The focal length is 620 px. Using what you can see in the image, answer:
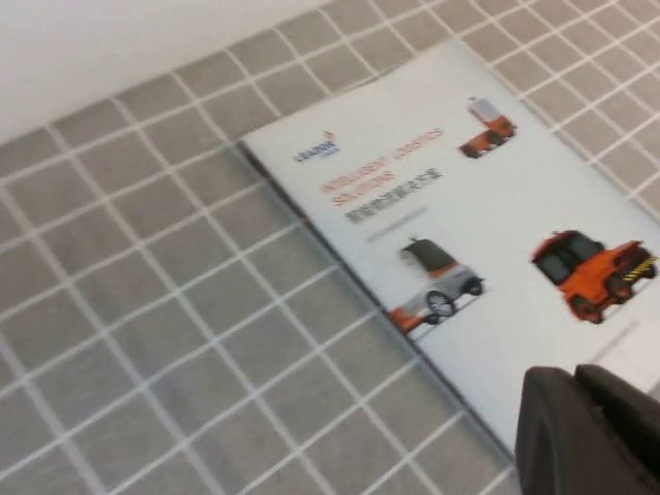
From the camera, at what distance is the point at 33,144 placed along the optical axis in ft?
1.413

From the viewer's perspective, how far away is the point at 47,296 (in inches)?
14.93

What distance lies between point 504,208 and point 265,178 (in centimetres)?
18.6

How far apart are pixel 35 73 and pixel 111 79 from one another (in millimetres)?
59

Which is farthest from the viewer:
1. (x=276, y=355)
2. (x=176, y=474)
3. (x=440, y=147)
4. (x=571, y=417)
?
(x=440, y=147)

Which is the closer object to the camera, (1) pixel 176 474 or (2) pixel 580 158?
(1) pixel 176 474

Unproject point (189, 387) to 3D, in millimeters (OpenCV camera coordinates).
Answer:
(-80, 77, 365)

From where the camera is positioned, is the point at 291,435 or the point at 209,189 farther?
the point at 209,189

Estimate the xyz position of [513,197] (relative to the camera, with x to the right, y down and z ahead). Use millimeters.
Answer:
(147, -46, 491)

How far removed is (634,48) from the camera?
63.0cm

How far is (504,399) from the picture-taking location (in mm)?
395

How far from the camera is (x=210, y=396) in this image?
1.195 feet

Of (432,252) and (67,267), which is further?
(432,252)

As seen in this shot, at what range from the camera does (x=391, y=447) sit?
36.7 cm

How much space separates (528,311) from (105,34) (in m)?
0.335

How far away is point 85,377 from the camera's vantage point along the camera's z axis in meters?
0.358

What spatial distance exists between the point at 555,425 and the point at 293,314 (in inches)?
12.50

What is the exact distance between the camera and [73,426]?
1.128 feet

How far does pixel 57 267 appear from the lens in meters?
0.390

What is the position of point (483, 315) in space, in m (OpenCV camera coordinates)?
(0.107, 0.040, 0.426)

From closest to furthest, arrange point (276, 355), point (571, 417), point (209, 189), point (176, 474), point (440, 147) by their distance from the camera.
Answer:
point (571, 417) < point (176, 474) < point (276, 355) < point (209, 189) < point (440, 147)

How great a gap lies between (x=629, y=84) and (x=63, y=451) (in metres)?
0.569

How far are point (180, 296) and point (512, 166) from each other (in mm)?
286
